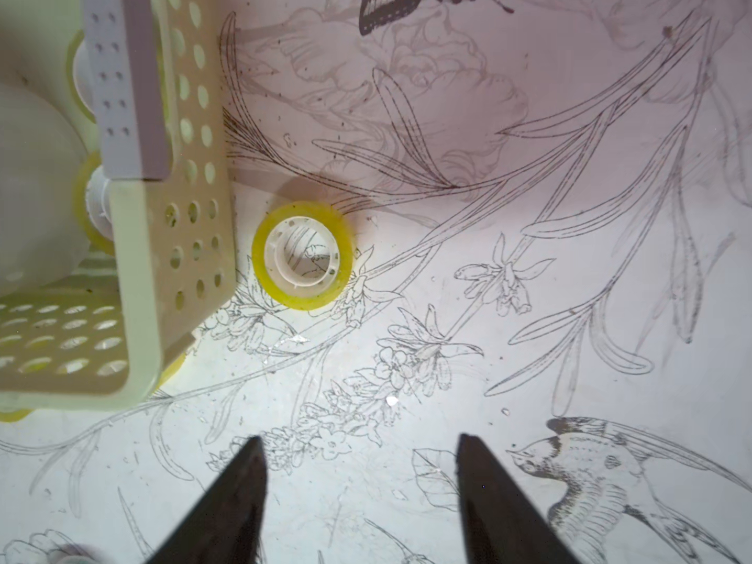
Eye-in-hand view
What's the actual width across the yellow tape roll at (301, 220)?
A) 15 mm B) 32 mm C) 47 mm D) 22 mm
Answer:
C
Report the depth value at the yellow tape roll at (301, 220).
A) 303 mm B) 170 mm
Answer:
B
